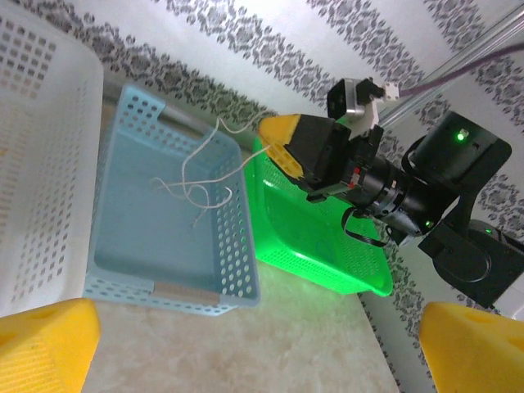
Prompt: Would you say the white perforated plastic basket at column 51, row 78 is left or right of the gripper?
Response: left

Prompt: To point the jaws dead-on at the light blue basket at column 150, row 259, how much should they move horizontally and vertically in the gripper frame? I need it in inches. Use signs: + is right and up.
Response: (-5.5, -7.1)

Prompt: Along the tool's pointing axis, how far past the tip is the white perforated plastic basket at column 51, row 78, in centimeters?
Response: 35.1

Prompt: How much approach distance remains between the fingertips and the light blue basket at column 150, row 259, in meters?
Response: 0.270

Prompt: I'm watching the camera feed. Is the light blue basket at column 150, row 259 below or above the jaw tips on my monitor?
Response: above

